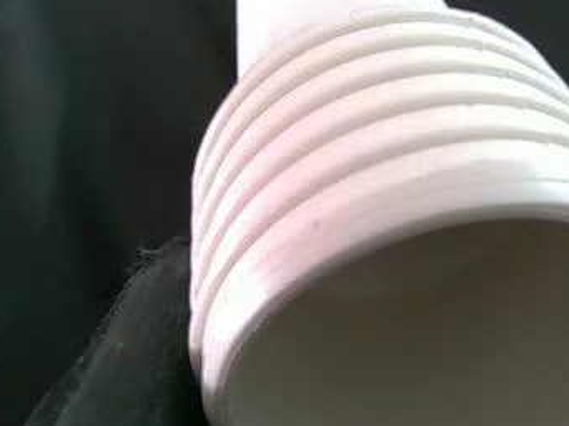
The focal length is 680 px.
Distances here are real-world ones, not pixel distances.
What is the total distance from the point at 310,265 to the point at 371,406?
1.12 inches

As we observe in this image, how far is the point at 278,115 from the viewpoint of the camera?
0.220 ft

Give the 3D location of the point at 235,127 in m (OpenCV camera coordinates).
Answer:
(-0.005, -0.009, 0.072)

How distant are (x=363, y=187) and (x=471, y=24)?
0.03m

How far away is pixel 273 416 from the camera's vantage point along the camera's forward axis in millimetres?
71

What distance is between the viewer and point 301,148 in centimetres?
6.3

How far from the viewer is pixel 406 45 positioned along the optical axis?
0.224 ft

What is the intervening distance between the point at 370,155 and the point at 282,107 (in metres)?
0.01

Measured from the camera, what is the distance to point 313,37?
2.80 inches

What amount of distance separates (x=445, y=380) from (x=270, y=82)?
1.52 inches

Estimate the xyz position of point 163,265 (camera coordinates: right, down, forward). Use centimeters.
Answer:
(-1.3, 0.6, 7.7)

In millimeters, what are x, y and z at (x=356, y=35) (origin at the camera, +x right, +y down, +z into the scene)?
(8, -18, 69)

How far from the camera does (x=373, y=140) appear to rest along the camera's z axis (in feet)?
0.19

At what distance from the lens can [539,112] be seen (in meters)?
0.06

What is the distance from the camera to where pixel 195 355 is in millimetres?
66

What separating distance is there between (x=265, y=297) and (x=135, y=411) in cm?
1.7

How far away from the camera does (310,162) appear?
2.39 inches
